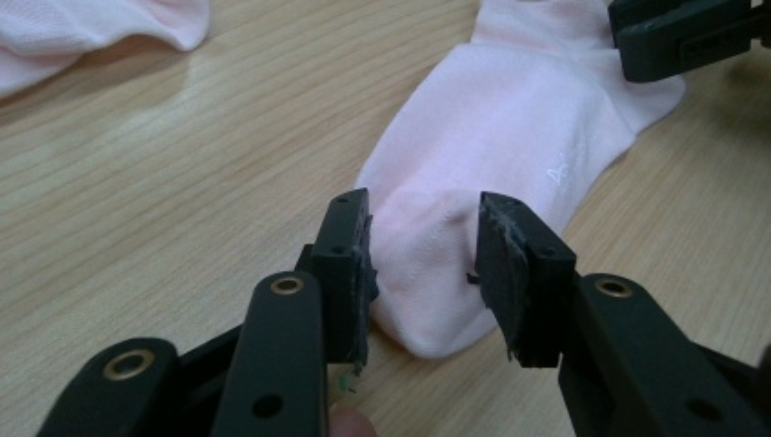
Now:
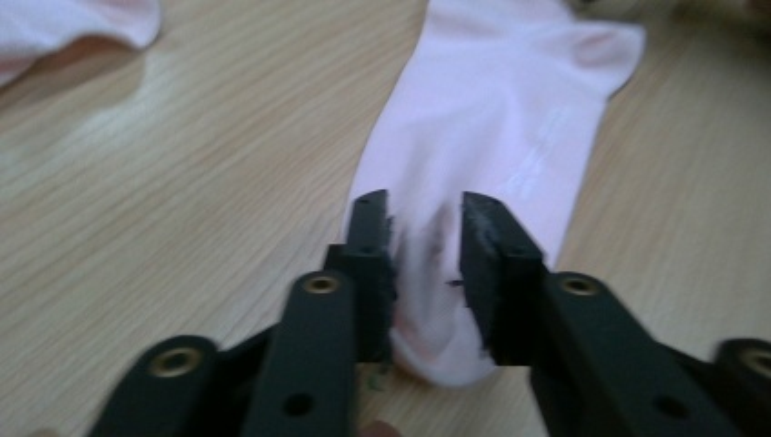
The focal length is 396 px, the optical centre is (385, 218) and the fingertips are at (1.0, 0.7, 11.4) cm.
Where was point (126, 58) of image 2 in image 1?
[171, 59]
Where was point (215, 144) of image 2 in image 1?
[251, 157]
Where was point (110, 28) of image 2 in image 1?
[158, 28]
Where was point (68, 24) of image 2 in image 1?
[118, 22]
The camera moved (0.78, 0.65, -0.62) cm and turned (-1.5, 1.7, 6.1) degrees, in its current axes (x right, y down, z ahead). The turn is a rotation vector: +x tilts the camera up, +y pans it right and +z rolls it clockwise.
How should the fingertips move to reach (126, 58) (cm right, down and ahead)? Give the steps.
In image 1: (171, 59)
Lens distortion: small
Corrected for the turn = (171, 59) rotated by (1.5, -1.7, -6.1) degrees = (136, 69)
Shift in y = 69 − 58 = 11 px
Pixels from centre = 69 − 218 = -149 px
Depth = (focal length × move down − pixels from centre × move ahead) / shift = (396 × 0.65 − (-149) × (-0.62)) / 11 = (257.4 − 92.38) / 11 = 165.02 / 11 = 15.0 cm
Right of the camera ≈ -9.9 cm
Down from the camera ≈ -6.2 cm
From the fingertips = (right, down, depth) − fingertips = (-9.9, -6.2, 15.0) − (1.0, 0.7, 11.4) = (-10.9, -6.9, 3.6) cm
Would closing now pinch that exact spot? no
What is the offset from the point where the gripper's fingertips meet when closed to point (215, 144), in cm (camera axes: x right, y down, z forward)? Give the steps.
In image 1: (251, 157)
Lens distortion: small
Corrected for the turn = (251, 157) rotated by (1.5, -1.7, -6.1) degrees = (231, 161)
Shift in y = 161 − 144 = 17 px
Pixels from centre = 161 − 218 = -57 px
Depth = (focal length × move down − pixels from centre × move ahead) / shift = (396 × 0.65 − (-57) × (-0.62)) / 17 = (257.4 − 35.34) / 17 = 222.06 / 17 = 13.1 cm
Right of the camera = (x − centre x) × depth / focal length = (215 − 385) × 13.1 / 396 = -5.6 cm
Down from the camera = (y − centre y) × depth / focal length = (144 − 218) × 13.1 / 396 = -2.4 cm
From the fingertips = (right, down, depth) − fingertips = (-5.6, -2.4, 13.1) − (1.0, 0.7, 11.4) = (-6.6, -3.1, 1.7) cm
Would closing now pinch that exact spot? no
